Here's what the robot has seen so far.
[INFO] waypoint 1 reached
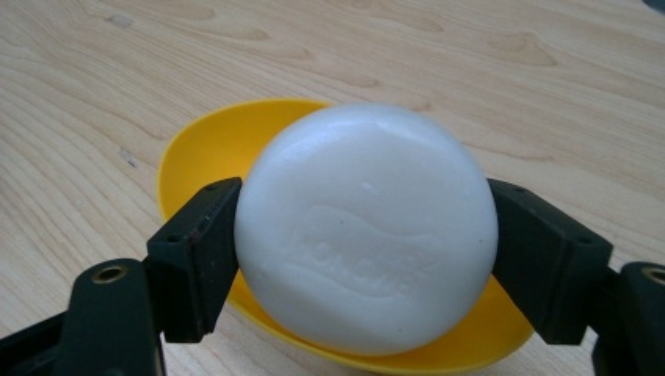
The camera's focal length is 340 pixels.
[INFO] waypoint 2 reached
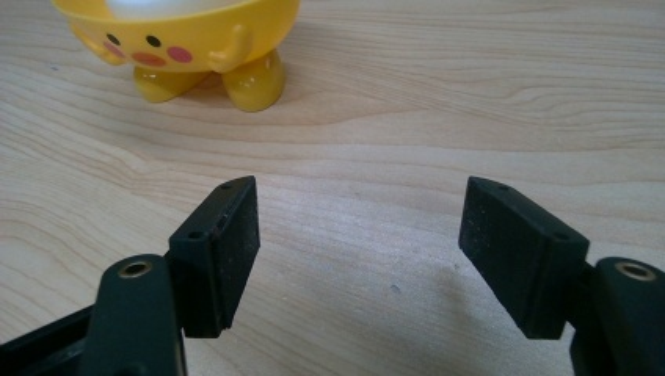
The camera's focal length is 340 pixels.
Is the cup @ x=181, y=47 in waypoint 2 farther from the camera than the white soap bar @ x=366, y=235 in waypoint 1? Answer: Yes.
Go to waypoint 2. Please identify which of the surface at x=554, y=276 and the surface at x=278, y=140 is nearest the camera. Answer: surface at x=554, y=276
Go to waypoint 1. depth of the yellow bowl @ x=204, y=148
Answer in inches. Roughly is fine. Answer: 5
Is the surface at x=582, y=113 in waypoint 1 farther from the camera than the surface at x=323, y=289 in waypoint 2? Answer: Yes.
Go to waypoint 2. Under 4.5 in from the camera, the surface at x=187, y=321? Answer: Yes.
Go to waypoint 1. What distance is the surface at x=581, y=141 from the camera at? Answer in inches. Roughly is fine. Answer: 7
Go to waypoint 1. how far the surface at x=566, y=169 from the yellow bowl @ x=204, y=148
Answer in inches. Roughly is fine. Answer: 6
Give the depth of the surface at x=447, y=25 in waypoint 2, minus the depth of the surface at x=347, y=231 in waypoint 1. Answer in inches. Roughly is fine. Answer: 5
